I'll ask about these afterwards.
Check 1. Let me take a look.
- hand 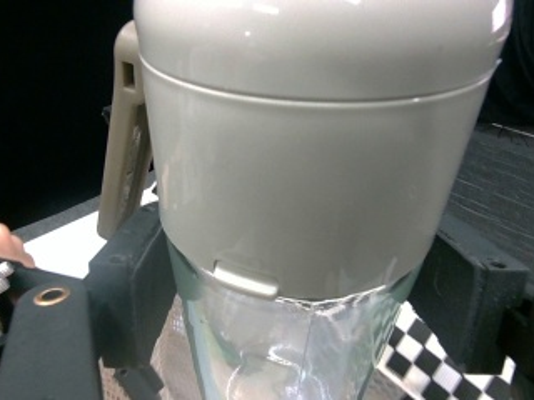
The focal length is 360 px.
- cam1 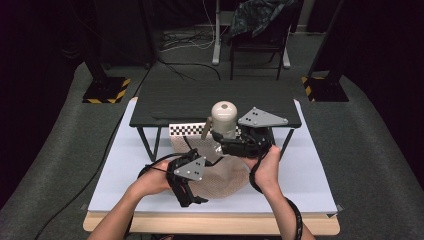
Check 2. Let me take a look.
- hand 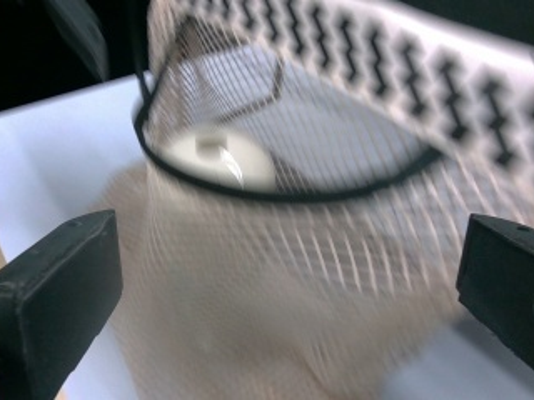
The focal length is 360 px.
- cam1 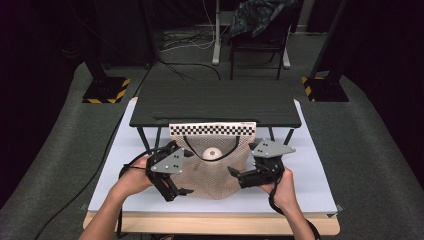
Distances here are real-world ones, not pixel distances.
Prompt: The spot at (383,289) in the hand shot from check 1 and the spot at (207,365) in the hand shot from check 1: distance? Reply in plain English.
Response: Straight-line distance, the spot at (383,289) in the hand shot from check 1 to the spot at (207,365) in the hand shot from check 1: 4.4 centimeters.

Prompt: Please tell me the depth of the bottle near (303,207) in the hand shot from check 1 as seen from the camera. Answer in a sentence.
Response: The distance from the camera to the bottle near (303,207) in the hand shot from check 1 is 5.3 centimeters.

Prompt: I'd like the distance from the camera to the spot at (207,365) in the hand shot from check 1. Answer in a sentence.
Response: Looking through the camera, the spot at (207,365) in the hand shot from check 1 is about 8.3 centimeters away.

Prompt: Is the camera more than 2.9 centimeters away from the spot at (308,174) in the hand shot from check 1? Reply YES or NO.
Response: YES

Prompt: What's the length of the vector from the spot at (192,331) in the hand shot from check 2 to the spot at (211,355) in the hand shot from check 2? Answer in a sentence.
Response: Measured point to point, the spot at (192,331) in the hand shot from check 2 and the spot at (211,355) in the hand shot from check 2 are 2.3 centimeters apart.

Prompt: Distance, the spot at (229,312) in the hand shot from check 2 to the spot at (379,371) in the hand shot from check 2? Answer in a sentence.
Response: Measured point to point, the spot at (229,312) in the hand shot from check 2 and the spot at (379,371) in the hand shot from check 2 are 11.3 centimeters apart.

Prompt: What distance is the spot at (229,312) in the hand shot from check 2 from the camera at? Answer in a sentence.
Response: The camera sees the spot at (229,312) in the hand shot from check 2 at a depth of 27.1 centimeters.

